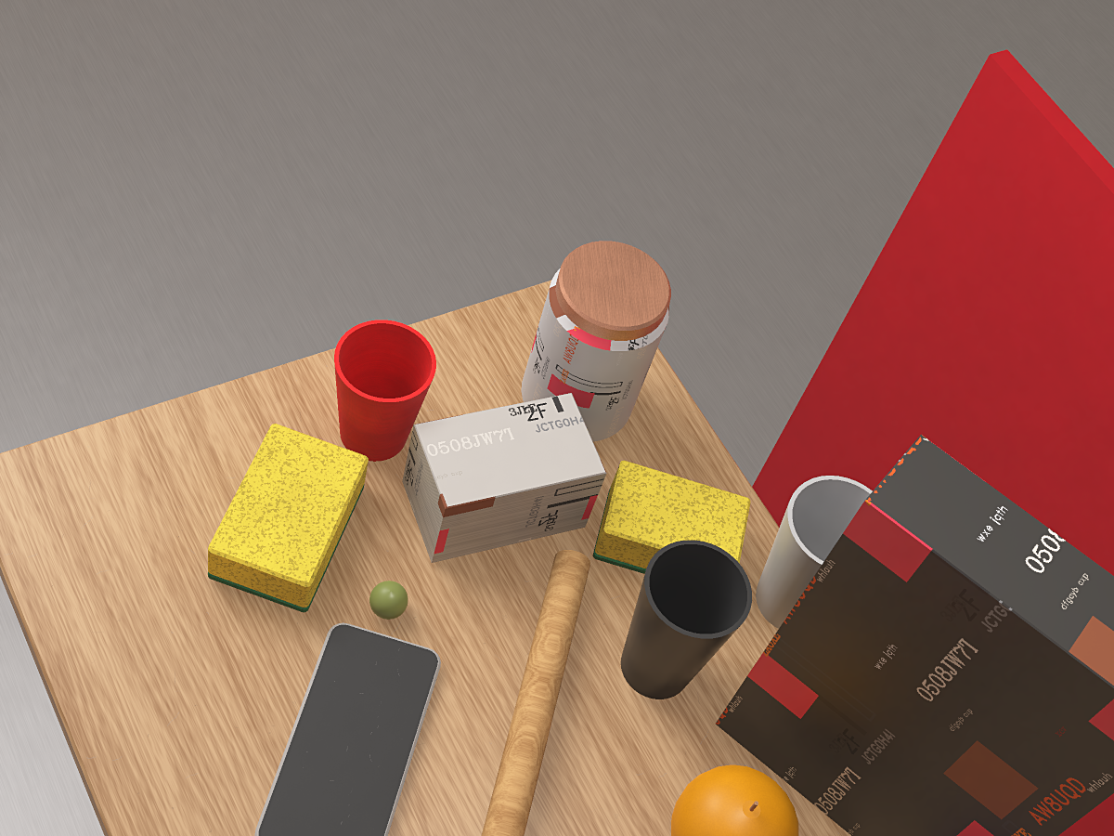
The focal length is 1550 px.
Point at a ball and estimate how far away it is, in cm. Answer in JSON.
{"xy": [388, 600], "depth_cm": 100.0}
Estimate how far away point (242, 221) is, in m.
2.344
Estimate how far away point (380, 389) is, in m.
1.094
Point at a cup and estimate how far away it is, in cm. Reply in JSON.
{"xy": [693, 604], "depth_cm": 100.9}
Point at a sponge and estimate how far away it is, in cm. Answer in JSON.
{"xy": [287, 517], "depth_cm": 100.4}
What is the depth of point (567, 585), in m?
1.029
